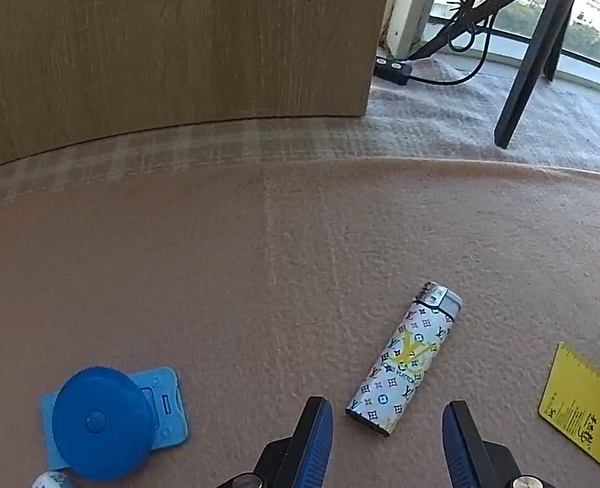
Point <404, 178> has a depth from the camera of 25.0 centimeters.
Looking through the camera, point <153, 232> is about 22.1 centimeters away.
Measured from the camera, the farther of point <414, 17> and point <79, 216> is point <414, 17>.
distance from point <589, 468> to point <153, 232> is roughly 27.7 centimeters
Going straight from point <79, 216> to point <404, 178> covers 21.3 centimeters.
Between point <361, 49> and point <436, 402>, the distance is 22.7 centimeters.
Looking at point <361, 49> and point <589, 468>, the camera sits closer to point <589, 468>.
